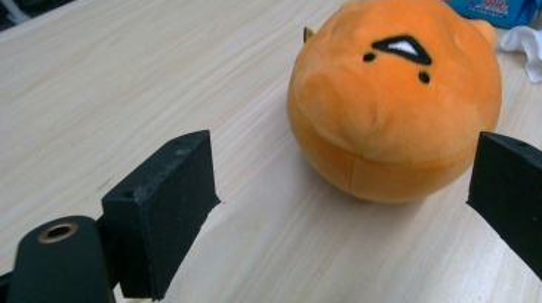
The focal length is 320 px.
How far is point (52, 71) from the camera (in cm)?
29.7
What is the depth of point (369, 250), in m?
0.19
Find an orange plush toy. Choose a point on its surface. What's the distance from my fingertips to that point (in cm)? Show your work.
Where the fingertips would meet: pixel (341, 147), depth ≈ 11.4 cm
Orange plush toy: pixel (396, 92), depth ≈ 14.1 cm
Ahead = object depth - fingertip depth = 14.1 - 11.4 = 2.7 cm
Right of the fingertips ≈ 2.6 cm
Down from the fingertips ≈ -2.2 cm
Total distance = sqrt(ahead^2 + right^2 + down^2) = sqrt(2.7^2 + 2.6^2 + (-2.2)^2) = 4.3 cm
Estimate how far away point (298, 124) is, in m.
0.17
